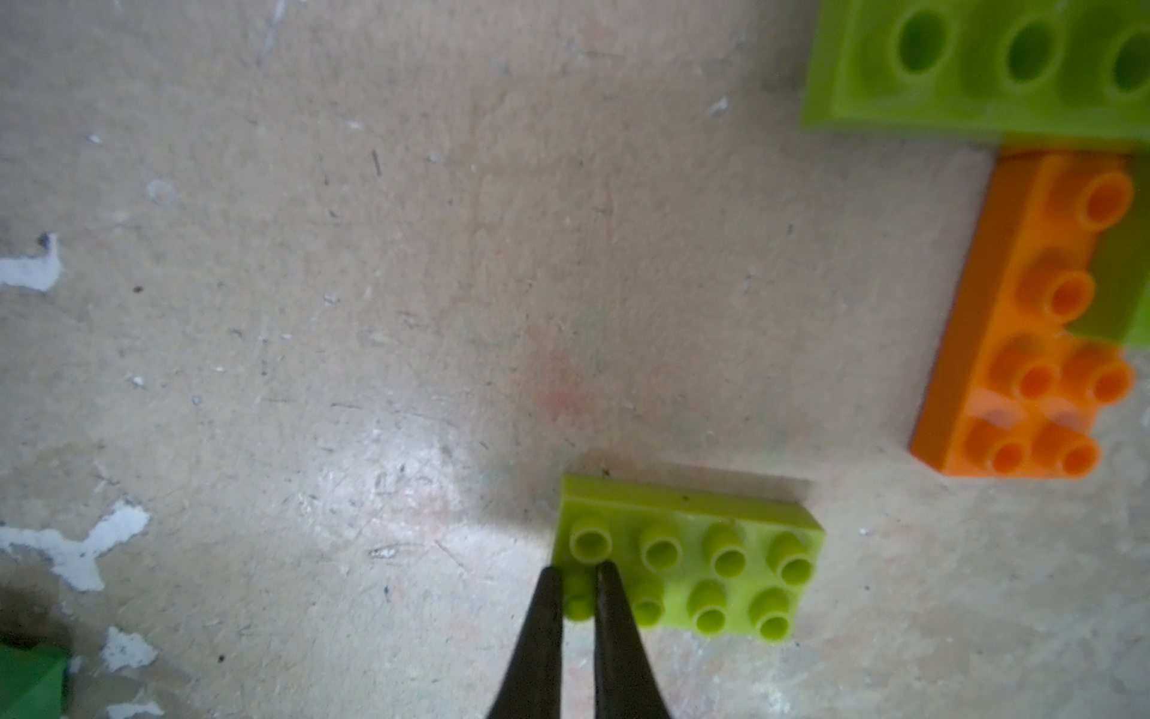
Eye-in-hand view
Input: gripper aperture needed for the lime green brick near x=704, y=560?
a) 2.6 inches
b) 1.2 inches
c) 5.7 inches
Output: b
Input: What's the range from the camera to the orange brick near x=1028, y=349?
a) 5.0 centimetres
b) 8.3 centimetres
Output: b
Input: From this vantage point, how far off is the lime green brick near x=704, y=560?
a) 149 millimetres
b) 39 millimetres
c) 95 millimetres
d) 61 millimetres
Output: c
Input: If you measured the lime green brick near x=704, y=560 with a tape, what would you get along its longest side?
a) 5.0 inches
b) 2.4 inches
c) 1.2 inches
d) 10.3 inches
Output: b
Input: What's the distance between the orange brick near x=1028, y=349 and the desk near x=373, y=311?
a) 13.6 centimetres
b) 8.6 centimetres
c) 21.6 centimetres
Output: a
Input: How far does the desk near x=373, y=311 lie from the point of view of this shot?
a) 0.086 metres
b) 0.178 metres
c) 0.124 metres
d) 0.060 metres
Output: a
